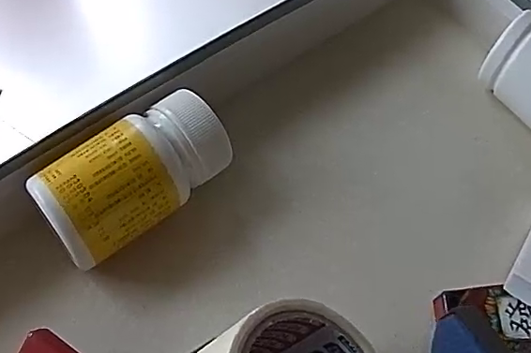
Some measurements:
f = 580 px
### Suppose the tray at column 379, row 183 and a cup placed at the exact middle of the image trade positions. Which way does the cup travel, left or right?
right

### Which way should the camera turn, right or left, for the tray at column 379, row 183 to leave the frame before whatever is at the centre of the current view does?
left

